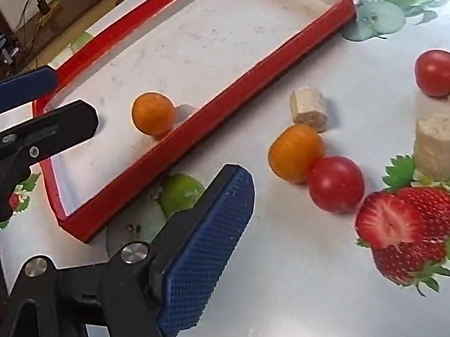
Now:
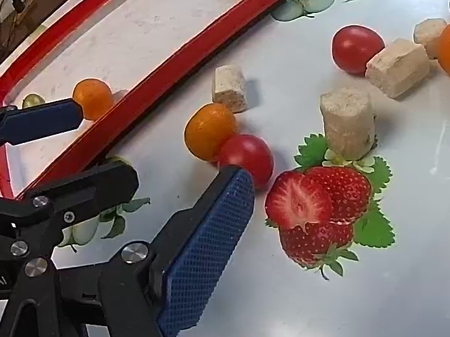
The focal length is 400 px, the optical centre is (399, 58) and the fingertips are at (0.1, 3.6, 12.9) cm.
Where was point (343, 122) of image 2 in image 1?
[441, 145]
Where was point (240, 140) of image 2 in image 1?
[331, 161]
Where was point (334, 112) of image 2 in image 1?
[433, 136]
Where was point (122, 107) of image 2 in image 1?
[191, 124]
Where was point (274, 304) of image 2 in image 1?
[369, 320]
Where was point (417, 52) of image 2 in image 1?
out of view
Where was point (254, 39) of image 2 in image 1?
[325, 58]
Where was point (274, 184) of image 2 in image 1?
[364, 204]
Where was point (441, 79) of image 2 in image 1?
out of view
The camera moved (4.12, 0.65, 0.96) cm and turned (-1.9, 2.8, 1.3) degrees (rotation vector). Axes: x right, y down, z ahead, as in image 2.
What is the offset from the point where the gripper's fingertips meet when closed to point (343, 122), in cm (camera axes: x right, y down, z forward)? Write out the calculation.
Match in image 1: (441, 145)
Lens distortion: small
With the camera's turn undone = (441, 145) rotated by (1.9, -2.8, -1.3) degrees = (423, 130)
Disparity in x = 423 - 343 = 80 px
Pixels from centre = 423 - 399 = 24 px
Depth = (focal length * move right - pixels from centre * move ahead) / disparity = (400 * 4.12 - 24 * 0.96) / 80 = (1648 - 23.04) / 80 = 1624.96 / 80 = 20.3 cm
Right of the camera = (x - centre x) * depth / focal length = (343 - 399) * 20.3 / 400 = -2.8 cm
Down from the camera = (y - centre y) * depth / focal length = (122 - 58) * 20.3 / 400 = 3.2 cm
Offset = (right, down, depth) - fingertips = (-2.8, 3.2, 20.3) - (0.1, 3.6, 12.9) = (-2.9, -0.4, 7.4) cm
Between the fingers? no
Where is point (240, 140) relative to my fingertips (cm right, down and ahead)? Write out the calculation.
Match in image 1: (331, 161)
Lens distortion: too large to triangulate
Estimated depth ≈ 20.3 cm
Right of the camera ≈ -8.7 cm
Down from the camera ≈ 4.4 cm
Offset = (right, down, depth) - fingertips = (-8.7, 4.4, 20.3) - (0.1, 3.6, 12.9) = (-8.8, 0.8, 7.4) cm
Between the fingers? no
